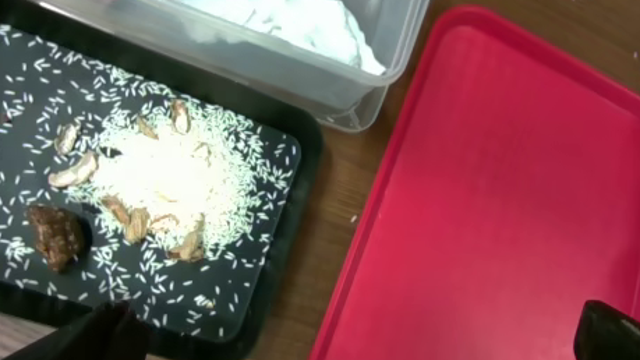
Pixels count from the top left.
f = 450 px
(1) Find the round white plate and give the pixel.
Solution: Round white plate not found.
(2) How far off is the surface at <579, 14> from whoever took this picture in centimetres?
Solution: About 45.2 centimeters.
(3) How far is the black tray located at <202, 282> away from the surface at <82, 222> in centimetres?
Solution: About 9.2 centimeters.
